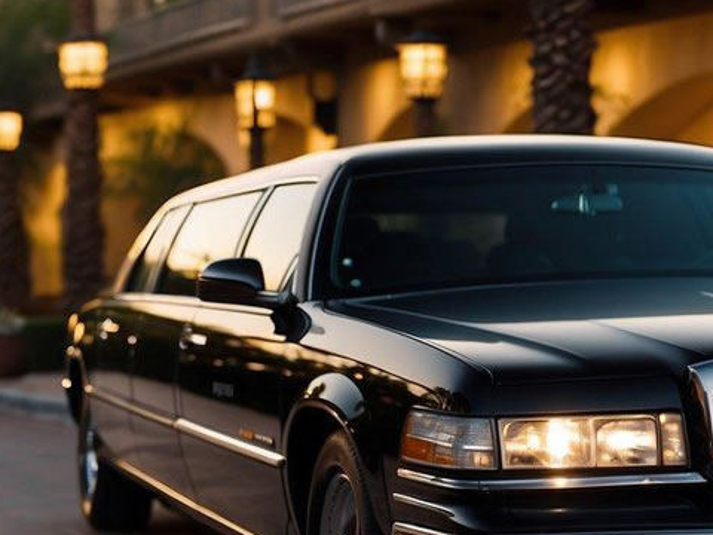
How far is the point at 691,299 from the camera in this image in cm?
631

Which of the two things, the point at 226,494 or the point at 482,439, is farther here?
the point at 226,494

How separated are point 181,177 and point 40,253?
896 cm

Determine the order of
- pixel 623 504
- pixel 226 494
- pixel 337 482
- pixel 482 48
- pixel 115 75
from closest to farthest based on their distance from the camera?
1. pixel 623 504
2. pixel 337 482
3. pixel 226 494
4. pixel 482 48
5. pixel 115 75

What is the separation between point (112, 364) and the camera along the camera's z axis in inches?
392

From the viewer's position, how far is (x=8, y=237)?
32.1 meters

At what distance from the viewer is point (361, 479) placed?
610 centimetres

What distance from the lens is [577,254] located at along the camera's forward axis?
7.01m

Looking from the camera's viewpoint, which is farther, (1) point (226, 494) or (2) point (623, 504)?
(1) point (226, 494)

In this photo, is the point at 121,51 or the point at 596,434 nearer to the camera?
the point at 596,434

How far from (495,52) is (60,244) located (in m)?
16.7

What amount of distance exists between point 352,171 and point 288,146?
1048 inches

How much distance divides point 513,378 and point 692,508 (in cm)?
61

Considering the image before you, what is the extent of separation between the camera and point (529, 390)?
550cm

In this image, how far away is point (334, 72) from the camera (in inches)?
1209

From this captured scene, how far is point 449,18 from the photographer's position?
2616 cm

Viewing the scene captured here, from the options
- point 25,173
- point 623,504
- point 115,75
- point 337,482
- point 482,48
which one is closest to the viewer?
point 623,504

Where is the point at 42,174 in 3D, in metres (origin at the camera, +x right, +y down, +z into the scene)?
(-6.72, -1.99, 41.88)

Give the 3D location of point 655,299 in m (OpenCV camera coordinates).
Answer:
(0.95, 0.10, 6.32)

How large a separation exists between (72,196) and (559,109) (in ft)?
42.0

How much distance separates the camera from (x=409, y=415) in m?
5.77

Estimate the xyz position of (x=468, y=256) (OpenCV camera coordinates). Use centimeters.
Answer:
(40, -4, 709)

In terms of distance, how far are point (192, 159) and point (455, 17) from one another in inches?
403
